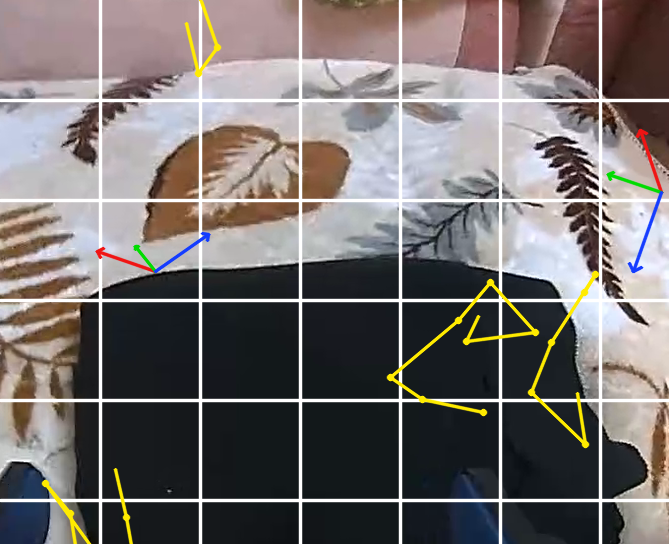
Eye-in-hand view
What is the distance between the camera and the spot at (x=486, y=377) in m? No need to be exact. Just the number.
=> 0.26
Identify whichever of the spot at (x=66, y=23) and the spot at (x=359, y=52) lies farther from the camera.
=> spot at (x=359, y=52)
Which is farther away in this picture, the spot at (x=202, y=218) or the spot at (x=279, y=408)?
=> spot at (x=202, y=218)
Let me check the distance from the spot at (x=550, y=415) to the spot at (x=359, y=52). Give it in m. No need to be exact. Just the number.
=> 0.45
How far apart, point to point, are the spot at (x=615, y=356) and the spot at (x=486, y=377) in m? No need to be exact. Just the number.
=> 0.07
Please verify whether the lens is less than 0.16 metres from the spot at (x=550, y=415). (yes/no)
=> no
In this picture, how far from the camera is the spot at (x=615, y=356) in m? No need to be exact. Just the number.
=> 0.27
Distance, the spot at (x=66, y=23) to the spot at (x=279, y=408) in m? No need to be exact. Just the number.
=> 0.44
